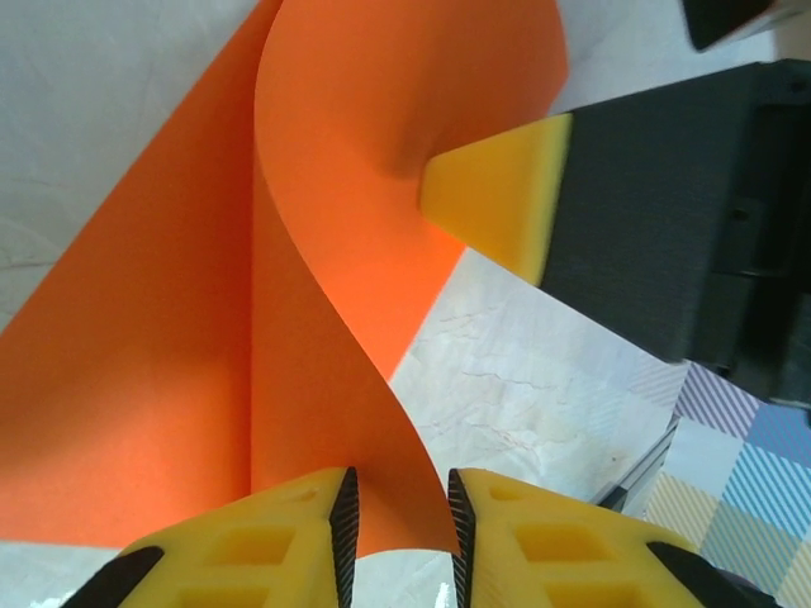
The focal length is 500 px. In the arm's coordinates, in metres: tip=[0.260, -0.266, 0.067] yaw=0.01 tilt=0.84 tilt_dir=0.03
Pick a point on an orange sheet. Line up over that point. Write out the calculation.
Orange sheet: at (209, 345)
Where the gripper would land: (402, 493)
Error right in the picture: about -0.008 m
Error up in the picture: about 0.017 m
Picture right, in the arm's axes = (cos(yaw), sin(yaw)) = (cos(0.01), sin(0.01)) = (1.000, 0.010)
Picture up, in the arm's axes = (-sin(yaw), cos(yaw)) = (-0.010, 1.000)
Move = error right * picture right + error up * picture up = -0.008 * (1.000, 0.010) + 0.017 * (-0.010, 1.000) = (-0.008, 0.017) m
Goal = tip + move = (0.260, -0.266) + (-0.008, 0.017) = (0.252, -0.249) m
Length of the move = sqrt((-0.008)^2 + 0.017^2) = 0.019 m
Lined up already (within 0.02 m)? 0.019 < 0.02, so yes
